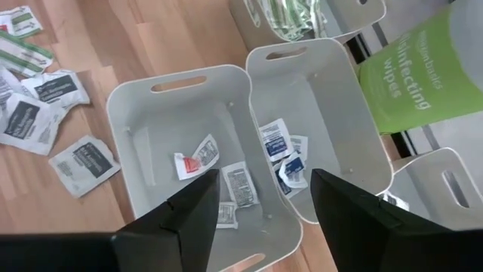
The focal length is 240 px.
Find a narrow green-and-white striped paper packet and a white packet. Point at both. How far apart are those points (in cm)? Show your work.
Narrow green-and-white striped paper packet: pixel (26, 59), depth: about 25.8 cm
White packet: pixel (84, 165), depth: about 25.6 cm
Offset across the image: about 13.0 cm
Depth offset = 25.8 - 25.6 = 0.2 cm
Total distance = sqrt(offset across the image^2 + depth offset^2) = sqrt(13.0^2 + 0.2^2) = 13.0 cm
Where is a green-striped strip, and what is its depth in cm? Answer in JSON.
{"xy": [12, 38], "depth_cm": 25.8}
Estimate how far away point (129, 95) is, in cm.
22.7
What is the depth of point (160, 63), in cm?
30.9
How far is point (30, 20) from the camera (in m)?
0.27
